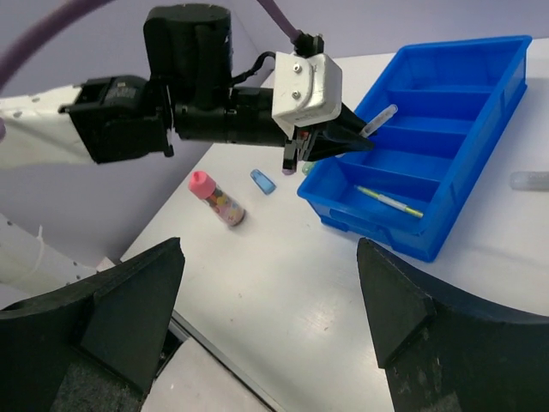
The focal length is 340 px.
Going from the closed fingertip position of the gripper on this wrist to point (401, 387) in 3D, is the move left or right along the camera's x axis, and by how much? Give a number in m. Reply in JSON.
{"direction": "right", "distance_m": 0.039}

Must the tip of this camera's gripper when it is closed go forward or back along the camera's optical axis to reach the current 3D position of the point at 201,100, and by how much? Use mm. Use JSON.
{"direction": "forward", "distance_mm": 143}

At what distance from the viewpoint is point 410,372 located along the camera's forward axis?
8.6 centimetres

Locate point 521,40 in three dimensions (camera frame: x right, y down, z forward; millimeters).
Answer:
(327, -223, 456)

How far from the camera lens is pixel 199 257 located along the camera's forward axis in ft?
2.128

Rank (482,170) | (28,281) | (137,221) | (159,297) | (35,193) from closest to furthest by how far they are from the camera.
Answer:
(159,297)
(28,281)
(482,170)
(35,193)
(137,221)

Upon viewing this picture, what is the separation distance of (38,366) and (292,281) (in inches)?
18.11

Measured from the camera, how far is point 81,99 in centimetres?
29.2

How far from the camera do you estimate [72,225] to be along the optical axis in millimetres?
741

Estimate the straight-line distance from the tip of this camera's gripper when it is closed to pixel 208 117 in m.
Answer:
0.191

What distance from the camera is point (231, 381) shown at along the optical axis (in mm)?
455

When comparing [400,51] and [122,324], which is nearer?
[122,324]

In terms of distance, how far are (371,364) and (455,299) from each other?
35.3cm

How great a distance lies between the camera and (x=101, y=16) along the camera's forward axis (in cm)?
69.9

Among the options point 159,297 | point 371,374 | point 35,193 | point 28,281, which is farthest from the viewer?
point 35,193

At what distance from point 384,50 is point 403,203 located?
447 mm

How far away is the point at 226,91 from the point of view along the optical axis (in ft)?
0.976

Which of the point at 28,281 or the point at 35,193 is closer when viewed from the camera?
the point at 28,281

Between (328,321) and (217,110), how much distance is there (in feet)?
0.995

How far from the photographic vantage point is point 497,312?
7.0 centimetres

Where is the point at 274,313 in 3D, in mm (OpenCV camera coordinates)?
(-10, 161, 491)

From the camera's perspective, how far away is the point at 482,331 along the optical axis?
55mm

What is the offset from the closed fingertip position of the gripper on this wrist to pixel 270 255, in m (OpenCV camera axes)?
(-0.013, 0.067, 0.414)

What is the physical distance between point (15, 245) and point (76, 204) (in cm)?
36.5

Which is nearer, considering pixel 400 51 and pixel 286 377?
pixel 286 377

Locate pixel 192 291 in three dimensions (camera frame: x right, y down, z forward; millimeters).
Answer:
(-160, 157, 603)

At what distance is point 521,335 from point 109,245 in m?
0.887
